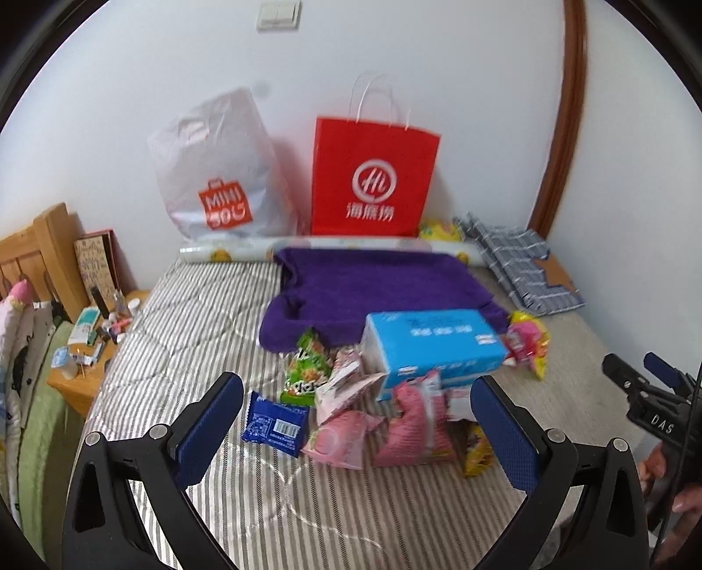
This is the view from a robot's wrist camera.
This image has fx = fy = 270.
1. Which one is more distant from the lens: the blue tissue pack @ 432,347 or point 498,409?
the blue tissue pack @ 432,347
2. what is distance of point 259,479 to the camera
18.5 cm
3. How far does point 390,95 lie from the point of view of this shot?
46.8 cm
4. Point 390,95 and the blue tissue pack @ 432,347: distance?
53.4 cm
